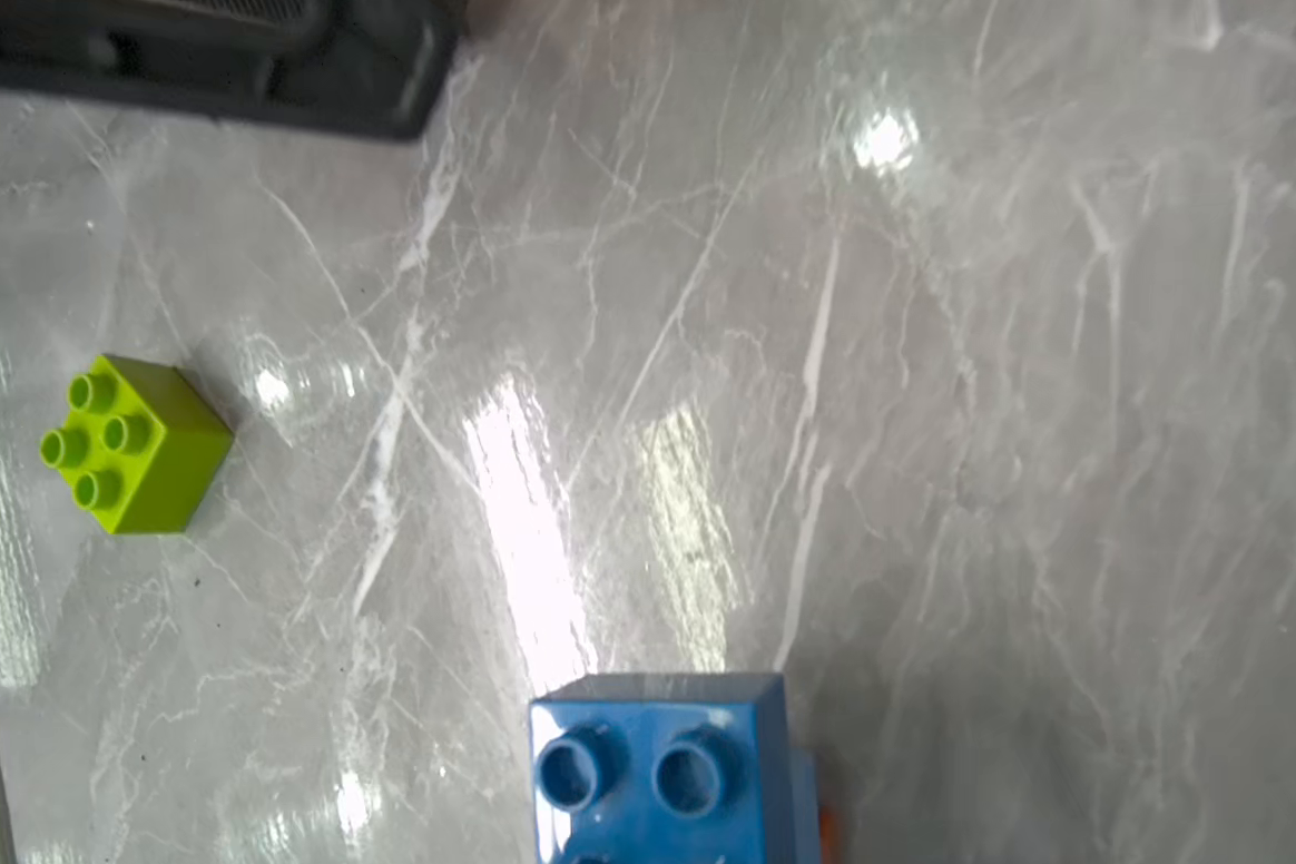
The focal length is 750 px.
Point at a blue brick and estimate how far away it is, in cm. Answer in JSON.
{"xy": [660, 755], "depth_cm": 9.0}
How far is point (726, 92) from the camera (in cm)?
15.3
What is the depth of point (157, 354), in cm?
20.9
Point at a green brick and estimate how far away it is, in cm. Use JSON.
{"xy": [140, 444], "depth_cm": 18.3}
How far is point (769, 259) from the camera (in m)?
0.150
